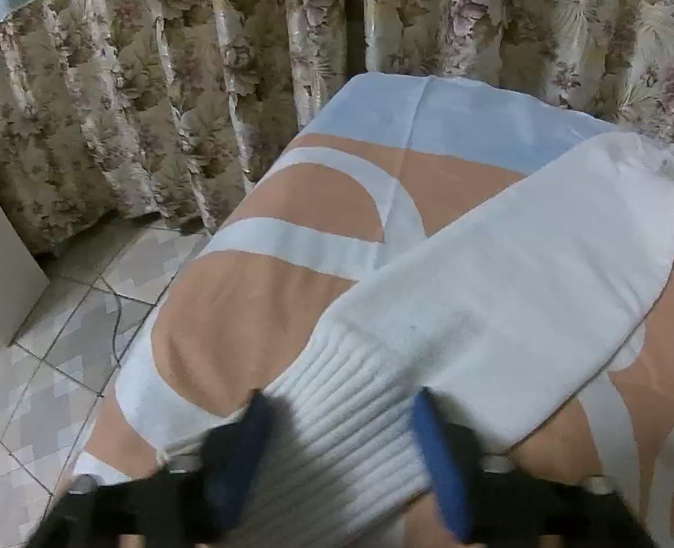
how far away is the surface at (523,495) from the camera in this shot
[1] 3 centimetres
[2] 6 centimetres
[2]
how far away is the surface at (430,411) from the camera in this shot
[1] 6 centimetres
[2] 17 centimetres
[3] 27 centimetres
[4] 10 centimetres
[4]
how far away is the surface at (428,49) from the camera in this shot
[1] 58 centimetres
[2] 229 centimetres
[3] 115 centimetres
[1]
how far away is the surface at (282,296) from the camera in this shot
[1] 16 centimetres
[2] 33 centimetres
[1]
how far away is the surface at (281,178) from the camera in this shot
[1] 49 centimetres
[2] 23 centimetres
[2]
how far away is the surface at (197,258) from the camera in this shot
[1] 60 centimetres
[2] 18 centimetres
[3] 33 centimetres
[2]
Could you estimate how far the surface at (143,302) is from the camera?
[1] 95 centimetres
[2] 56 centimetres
[1]
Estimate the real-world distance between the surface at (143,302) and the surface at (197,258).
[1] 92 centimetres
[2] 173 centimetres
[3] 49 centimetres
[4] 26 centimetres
[1]
